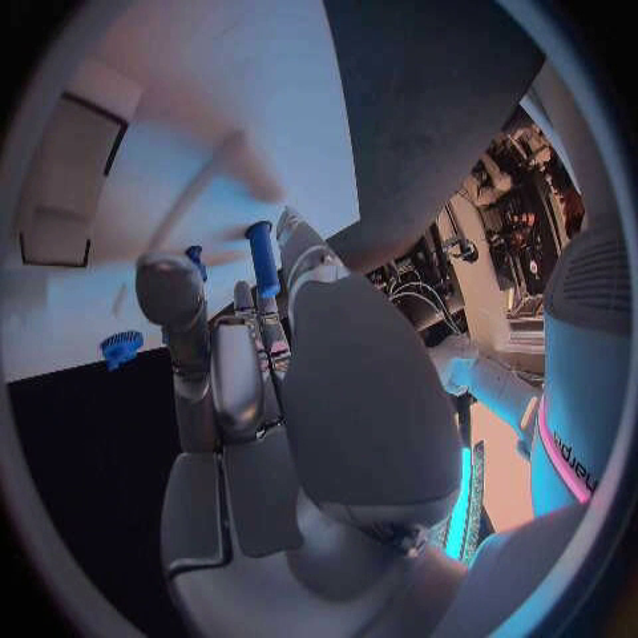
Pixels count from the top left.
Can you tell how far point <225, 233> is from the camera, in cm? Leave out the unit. 11.5
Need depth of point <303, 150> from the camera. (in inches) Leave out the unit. 3.5
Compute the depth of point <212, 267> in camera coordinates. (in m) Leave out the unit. 0.144
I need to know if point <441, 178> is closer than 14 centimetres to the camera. No
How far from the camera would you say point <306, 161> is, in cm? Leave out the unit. 9.8
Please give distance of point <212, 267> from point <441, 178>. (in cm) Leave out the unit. 28.8
